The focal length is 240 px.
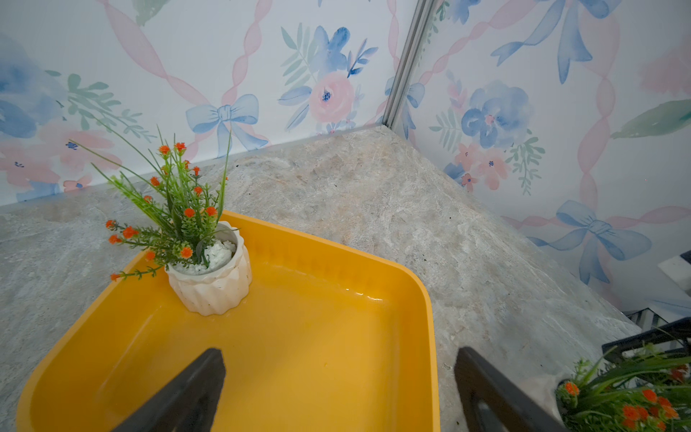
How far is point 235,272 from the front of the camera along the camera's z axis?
28.5 cm

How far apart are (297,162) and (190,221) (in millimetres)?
346

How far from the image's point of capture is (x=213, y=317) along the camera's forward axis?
1.012 feet

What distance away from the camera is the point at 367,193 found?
20.62 inches

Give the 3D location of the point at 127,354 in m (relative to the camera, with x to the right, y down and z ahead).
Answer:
(-0.237, 0.140, 0.269)

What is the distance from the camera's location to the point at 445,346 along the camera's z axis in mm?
345

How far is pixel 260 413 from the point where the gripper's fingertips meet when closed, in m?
0.234

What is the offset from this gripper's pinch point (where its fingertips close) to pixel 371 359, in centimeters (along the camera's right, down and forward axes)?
(3.9, 11.6, 21.5)

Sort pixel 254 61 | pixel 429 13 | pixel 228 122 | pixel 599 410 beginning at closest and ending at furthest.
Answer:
pixel 599 410, pixel 254 61, pixel 228 122, pixel 429 13

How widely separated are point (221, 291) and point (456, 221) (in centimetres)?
46.2

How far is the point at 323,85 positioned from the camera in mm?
583

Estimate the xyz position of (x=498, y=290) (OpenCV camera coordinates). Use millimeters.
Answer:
(278, 116, 426)

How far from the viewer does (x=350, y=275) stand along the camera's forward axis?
1.162 ft

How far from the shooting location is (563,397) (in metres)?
0.239

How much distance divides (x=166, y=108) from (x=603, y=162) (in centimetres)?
79.8

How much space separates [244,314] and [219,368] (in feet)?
0.817

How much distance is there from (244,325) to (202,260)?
0.334 ft

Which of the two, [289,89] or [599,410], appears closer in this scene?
[599,410]

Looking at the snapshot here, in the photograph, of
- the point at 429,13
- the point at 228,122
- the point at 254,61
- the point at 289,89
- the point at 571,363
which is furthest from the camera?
the point at 429,13

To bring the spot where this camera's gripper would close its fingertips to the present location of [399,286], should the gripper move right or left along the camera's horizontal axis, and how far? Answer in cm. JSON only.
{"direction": "right", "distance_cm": 8.2}

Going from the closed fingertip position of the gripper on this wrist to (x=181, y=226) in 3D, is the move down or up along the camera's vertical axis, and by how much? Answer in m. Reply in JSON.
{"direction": "up", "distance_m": 0.045}

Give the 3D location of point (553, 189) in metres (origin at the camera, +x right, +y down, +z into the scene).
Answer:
(0.460, -0.062, 0.522)

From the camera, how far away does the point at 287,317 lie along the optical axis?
325 millimetres

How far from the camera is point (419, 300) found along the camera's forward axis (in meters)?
0.309

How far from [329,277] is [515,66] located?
55.8 cm

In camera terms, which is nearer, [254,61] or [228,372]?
[228,372]

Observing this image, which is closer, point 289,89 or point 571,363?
point 571,363
